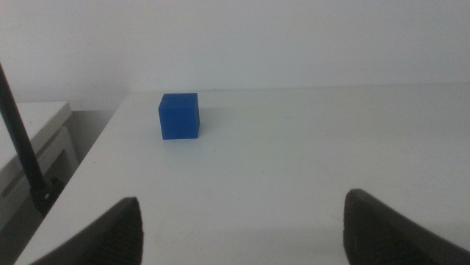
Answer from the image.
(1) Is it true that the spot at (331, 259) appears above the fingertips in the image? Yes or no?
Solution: No
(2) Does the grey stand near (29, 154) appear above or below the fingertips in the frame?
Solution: Above
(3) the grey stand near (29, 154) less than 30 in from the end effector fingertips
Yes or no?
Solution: Yes
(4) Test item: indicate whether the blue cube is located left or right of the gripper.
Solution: Left
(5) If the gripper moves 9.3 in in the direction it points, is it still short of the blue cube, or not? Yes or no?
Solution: Yes
